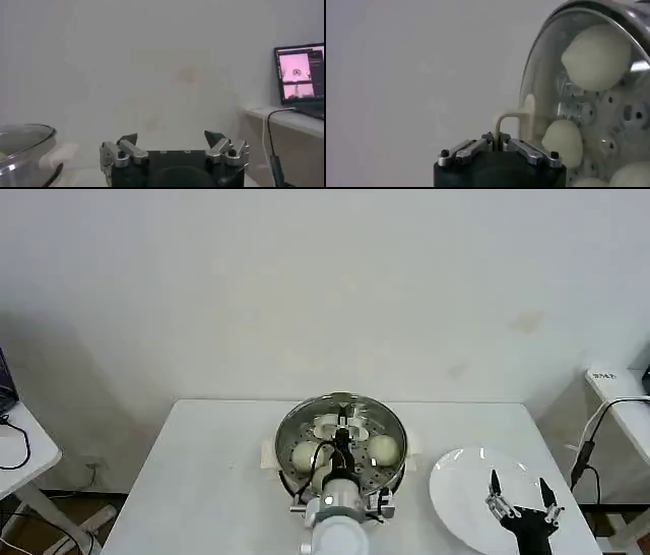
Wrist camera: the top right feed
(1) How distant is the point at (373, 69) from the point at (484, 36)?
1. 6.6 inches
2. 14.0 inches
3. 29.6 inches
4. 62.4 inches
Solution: 2. 14.0 inches
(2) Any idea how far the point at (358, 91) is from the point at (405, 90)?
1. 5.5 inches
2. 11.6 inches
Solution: 1. 5.5 inches
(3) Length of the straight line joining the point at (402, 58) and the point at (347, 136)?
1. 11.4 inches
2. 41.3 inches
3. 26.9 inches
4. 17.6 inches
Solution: 1. 11.4 inches
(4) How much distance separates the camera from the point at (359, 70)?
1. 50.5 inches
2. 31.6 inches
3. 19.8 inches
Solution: 3. 19.8 inches
